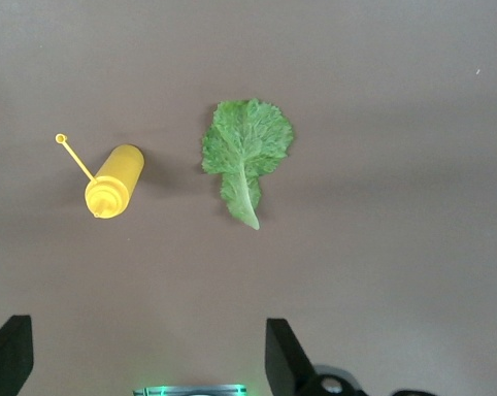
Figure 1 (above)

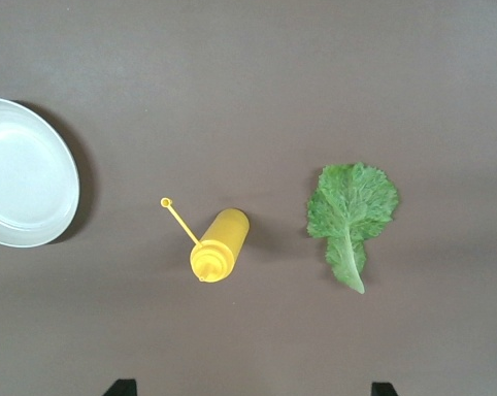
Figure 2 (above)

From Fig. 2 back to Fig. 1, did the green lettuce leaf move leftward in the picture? yes
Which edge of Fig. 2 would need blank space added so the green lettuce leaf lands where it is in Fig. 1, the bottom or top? bottom
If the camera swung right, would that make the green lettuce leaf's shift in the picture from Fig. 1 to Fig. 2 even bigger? no
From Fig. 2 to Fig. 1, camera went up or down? down
